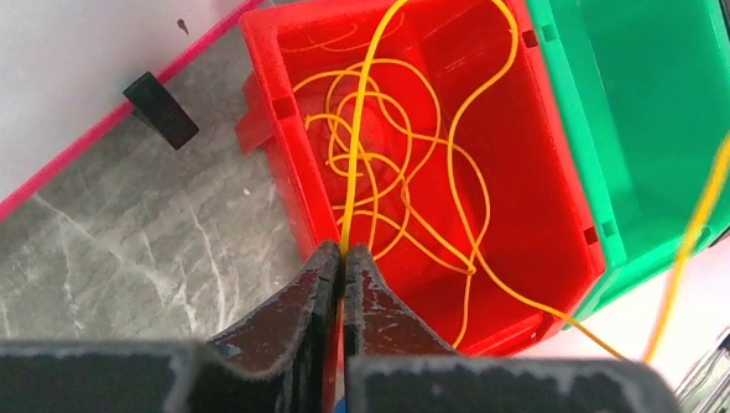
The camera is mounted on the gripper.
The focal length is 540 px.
Operator: Order the red bin at (281, 141) and the surface at (391, 231) by distance to the camera: which is closest?
Robot: The red bin at (281, 141)
Operator: Has the green bin at (636, 98) got more than 20 inches of space between it and the camera? Return a boolean.
Robot: False
Operator: Give me the depth of the surface at (83, 186). [inches]
Robot: Approximately 9.1 inches
